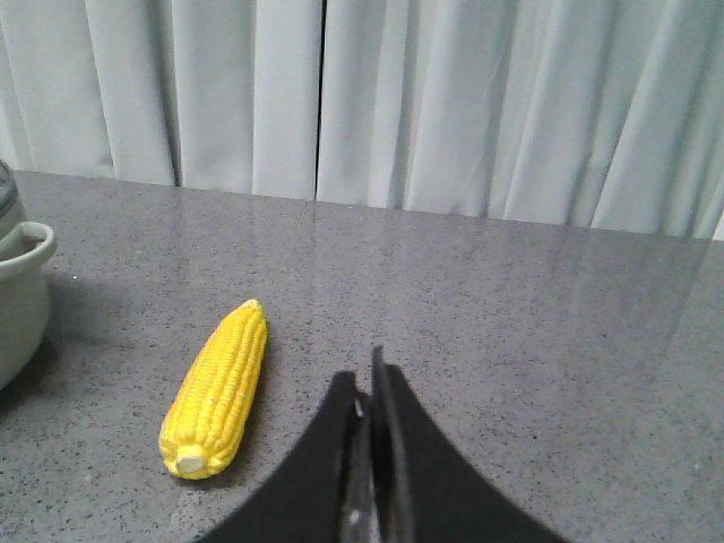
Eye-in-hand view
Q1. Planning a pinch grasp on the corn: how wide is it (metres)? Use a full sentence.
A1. A gripper closing on the corn needs an opening of about 0.047 m.

